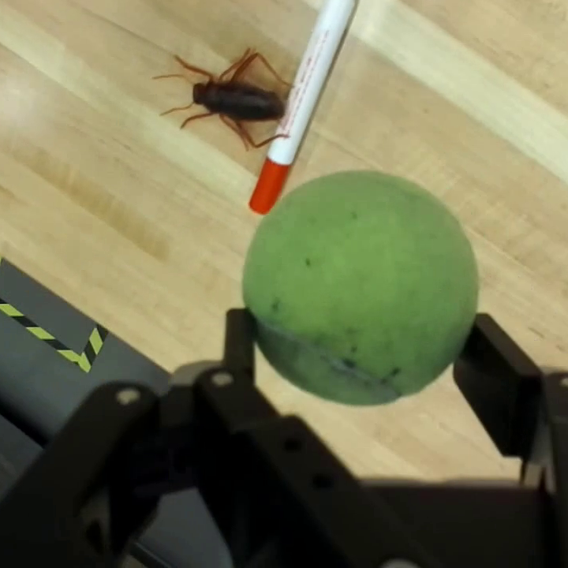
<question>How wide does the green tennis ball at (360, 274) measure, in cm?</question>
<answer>5.7</answer>
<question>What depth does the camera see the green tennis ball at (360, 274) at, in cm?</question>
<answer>13.6</answer>
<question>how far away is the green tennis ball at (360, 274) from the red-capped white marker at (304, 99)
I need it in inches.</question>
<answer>8.3</answer>
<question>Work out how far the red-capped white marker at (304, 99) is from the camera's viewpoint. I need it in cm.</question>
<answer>32.0</answer>
